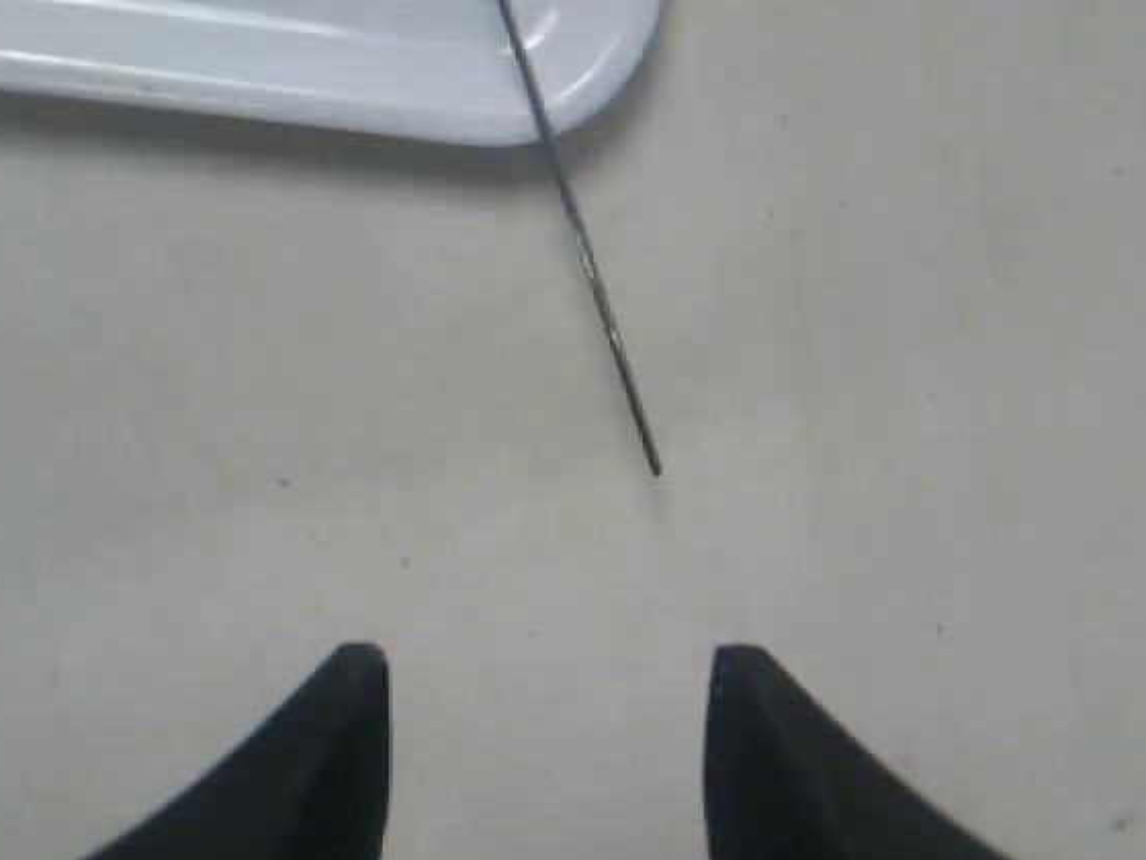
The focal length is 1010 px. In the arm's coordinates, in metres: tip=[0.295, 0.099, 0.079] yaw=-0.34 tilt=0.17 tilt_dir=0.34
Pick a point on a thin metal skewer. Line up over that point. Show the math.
Thin metal skewer: at (627, 373)
Where the gripper would land: (488, 488)
Gap right in the image ≈ 0.028 m
Gap up in the image ≈ 0.025 m
Image right, in the arm's axes = (cos(yaw), sin(yaw)) = (cos(-0.34), sin(-0.34)) = (0.943, -0.333)
Image up, in the arm's axes = (-sin(yaw), cos(yaw)) = (0.333, 0.943)
Move = gap right × image right + gap up × image up = 0.028 × (0.943, -0.333) + 0.025 × (0.333, 0.943) = (0.035, 0.014) m
Target = tip + move = (0.295, 0.099) + (0.035, 0.014) = (0.330, 0.113) m
Distance to move = √(0.035² + 0.014²) = 0.038 m
Lined up to begin with (within 0.02 m)? 0.038 ≥ 0.02, so no
